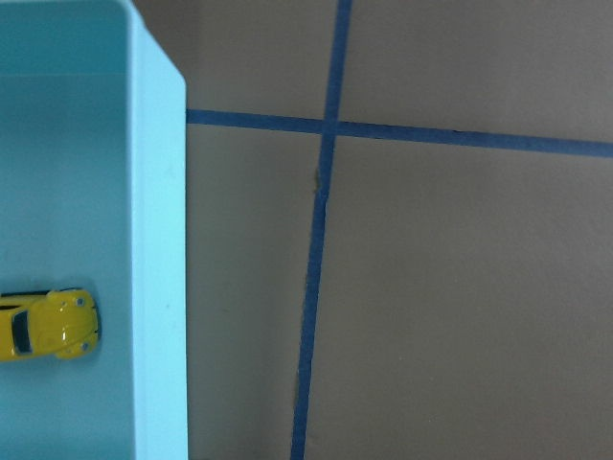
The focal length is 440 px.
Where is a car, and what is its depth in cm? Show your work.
Position in the image: (43, 323)
Opposite edges: (47, 291), (49, 353)
Span in the image = √((49 − 47)² + (353 − 291)²) = 62 px
Physical span ≈ 4.4 cm
Depth = focal length × physical span / span in the image = 440 × 4.4 / 62 = 31.2 cm
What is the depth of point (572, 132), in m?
0.306
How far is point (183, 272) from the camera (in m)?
0.325
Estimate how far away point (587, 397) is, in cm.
31.5
